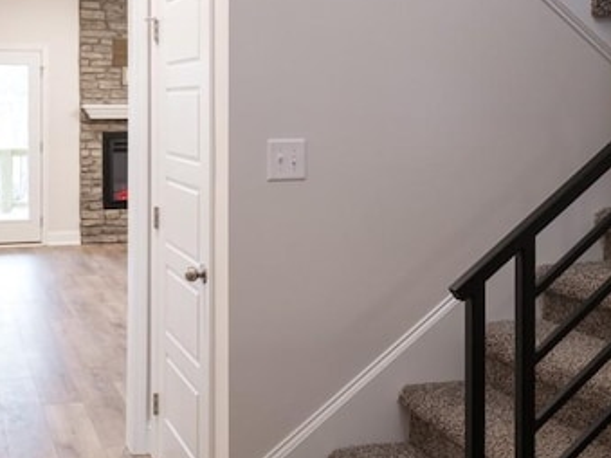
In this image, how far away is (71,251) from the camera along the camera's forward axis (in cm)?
1183

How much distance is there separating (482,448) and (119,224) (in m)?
10.4

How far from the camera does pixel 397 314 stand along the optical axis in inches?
141

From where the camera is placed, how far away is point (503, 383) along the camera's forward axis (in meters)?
3.57

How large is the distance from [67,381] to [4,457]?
1347 mm

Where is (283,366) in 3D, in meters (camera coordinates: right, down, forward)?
(-0.07, 0.42, 3.46)

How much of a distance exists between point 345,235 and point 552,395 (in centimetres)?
78

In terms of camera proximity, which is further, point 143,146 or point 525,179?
point 143,146

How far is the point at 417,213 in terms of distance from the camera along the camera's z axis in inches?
140

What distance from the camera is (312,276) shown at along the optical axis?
3.47m

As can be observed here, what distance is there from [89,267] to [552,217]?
858 cm

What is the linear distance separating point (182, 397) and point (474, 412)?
1909mm

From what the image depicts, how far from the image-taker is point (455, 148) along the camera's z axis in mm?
3590

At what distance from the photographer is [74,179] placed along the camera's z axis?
12.4 metres

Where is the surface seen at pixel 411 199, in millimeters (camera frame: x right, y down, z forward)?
(333, -93, 3557)

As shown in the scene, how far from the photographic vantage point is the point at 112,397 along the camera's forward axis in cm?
577

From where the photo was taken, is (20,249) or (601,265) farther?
(20,249)

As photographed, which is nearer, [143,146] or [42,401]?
[143,146]

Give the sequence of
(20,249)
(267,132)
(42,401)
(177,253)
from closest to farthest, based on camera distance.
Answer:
(267,132)
(177,253)
(42,401)
(20,249)

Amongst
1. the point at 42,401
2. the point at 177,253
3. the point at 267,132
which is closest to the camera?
the point at 267,132

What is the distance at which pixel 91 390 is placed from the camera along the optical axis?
5909 mm

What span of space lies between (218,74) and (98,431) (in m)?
2.27

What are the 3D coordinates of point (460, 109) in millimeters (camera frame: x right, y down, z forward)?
(489, -378, 3591)
